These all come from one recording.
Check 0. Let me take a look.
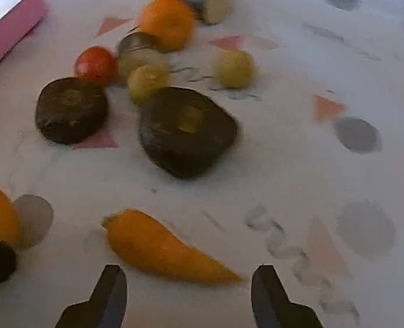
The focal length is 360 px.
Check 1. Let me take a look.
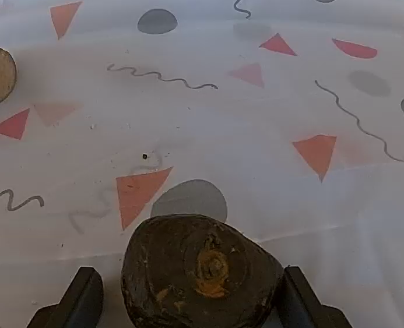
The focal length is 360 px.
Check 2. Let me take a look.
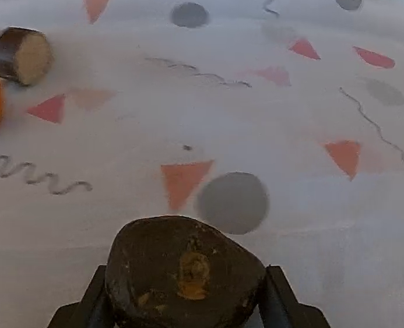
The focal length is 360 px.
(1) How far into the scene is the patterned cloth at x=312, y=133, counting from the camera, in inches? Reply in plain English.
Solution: The depth of the patterned cloth at x=312, y=133 is 7.5 inches.
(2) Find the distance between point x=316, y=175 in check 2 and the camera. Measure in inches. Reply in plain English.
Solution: The distance between the lens and point x=316, y=175 in check 2 is 6.7 inches.
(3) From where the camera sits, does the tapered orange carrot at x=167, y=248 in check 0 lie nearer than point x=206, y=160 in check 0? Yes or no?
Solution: Yes.
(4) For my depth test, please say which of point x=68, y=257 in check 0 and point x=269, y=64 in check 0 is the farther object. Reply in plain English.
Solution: Of point x=68, y=257 in check 0 and point x=269, y=64 in check 0, the one sitting further away is point x=269, y=64 in check 0.
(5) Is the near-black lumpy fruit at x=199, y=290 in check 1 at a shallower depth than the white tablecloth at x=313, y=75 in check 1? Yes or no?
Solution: Yes.
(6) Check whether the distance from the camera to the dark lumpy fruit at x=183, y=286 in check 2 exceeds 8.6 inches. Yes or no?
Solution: No.
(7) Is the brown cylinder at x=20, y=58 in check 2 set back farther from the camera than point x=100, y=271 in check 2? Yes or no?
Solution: Yes.
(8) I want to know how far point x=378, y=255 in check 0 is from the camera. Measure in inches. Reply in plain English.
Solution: The range from the camera to point x=378, y=255 in check 0 is 5.8 inches.
